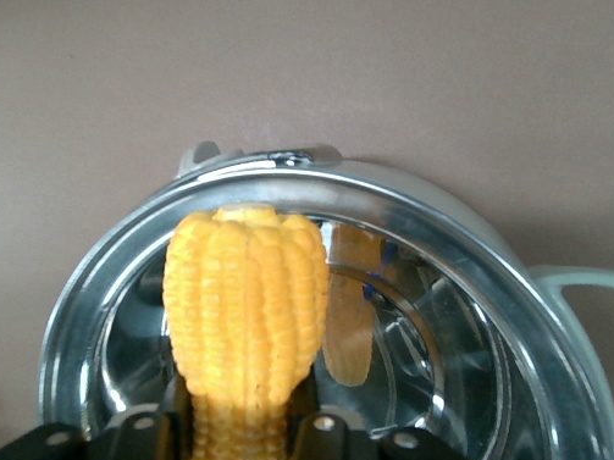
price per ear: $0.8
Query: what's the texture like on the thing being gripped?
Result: it's bumpy, with rows of kernels running lengthwise.
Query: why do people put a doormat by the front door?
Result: so people can wipe dirt off their shoes before coming in.
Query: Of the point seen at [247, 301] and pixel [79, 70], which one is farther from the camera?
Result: pixel [79, 70]
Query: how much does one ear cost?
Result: one ear costs $0.8.
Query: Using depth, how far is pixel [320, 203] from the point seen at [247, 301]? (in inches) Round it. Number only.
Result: 2
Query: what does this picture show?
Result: a gripper is holding a yellow ear of corn over a shiny metal pot with a pale handle, on a plain brownish-grey surface.
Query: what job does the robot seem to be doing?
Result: moving corn into or out of a pot
